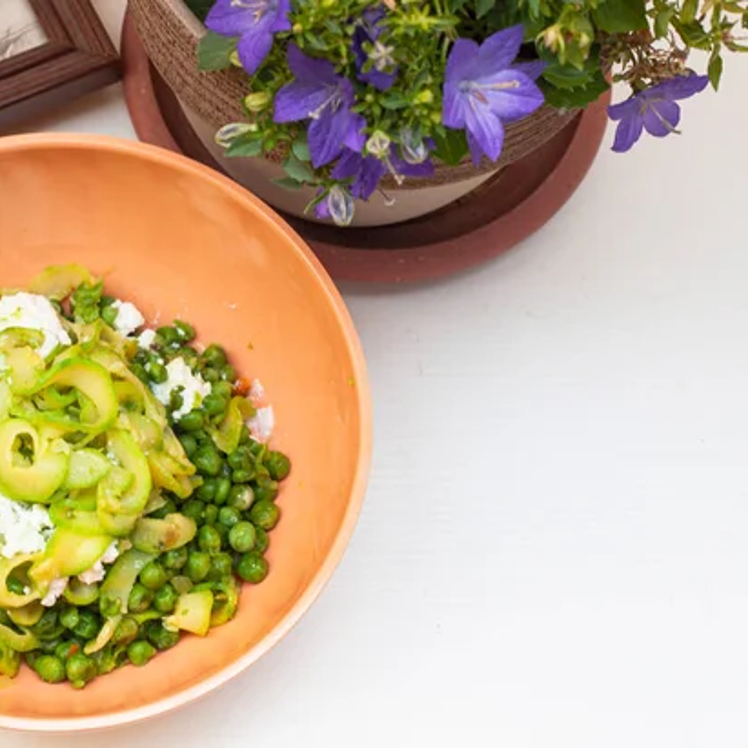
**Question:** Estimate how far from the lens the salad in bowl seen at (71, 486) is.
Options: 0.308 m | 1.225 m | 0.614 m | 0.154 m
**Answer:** 0.614 m

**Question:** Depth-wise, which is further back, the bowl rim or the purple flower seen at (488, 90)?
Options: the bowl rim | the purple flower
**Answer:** the bowl rim

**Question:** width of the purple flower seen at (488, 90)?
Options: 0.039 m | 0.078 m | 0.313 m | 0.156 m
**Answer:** 0.039 m

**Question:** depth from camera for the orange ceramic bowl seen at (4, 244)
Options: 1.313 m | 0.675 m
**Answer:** 0.675 m

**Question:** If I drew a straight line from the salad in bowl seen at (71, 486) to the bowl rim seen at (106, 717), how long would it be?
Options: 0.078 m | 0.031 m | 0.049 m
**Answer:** 0.078 m

